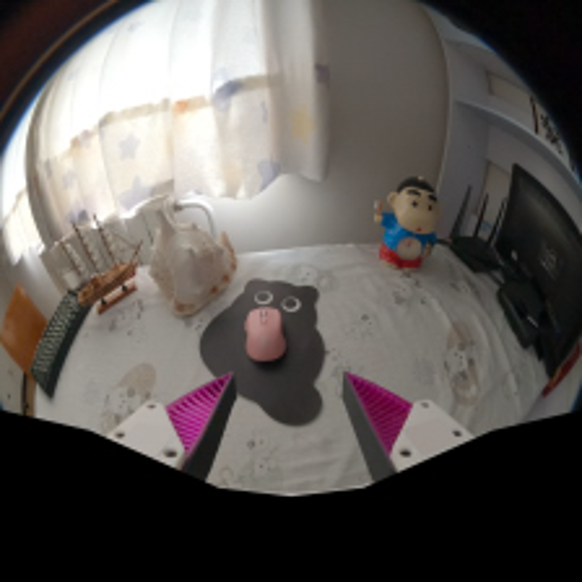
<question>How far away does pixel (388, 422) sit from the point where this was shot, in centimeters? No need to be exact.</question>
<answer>Along the camera's viewing axis, pixel (388, 422) is 9 cm out.</answer>
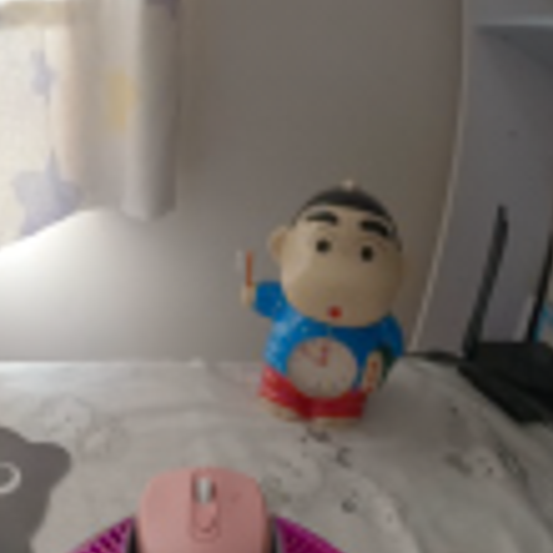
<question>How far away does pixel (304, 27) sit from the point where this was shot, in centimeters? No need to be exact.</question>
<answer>Along the camera's viewing axis, pixel (304, 27) is 61 cm out.</answer>
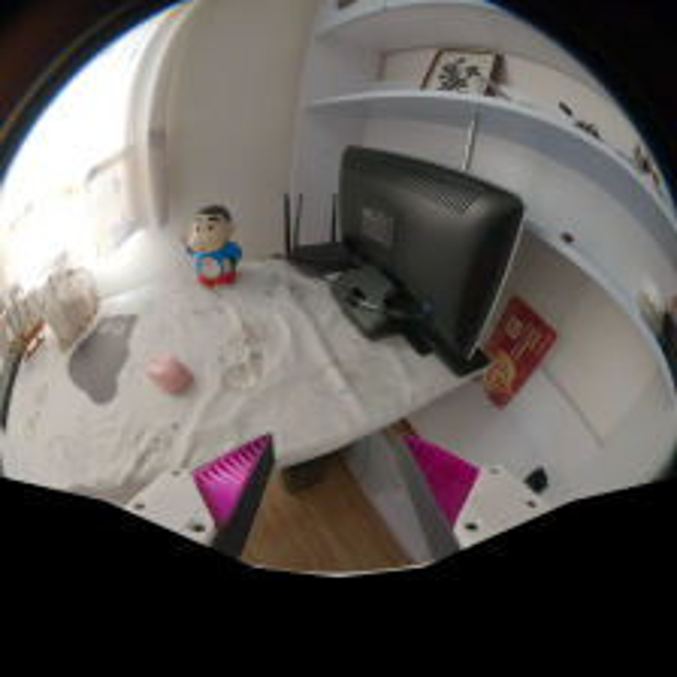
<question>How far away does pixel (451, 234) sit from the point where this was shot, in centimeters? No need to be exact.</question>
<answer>Along the camera's viewing axis, pixel (451, 234) is 36 cm out.</answer>
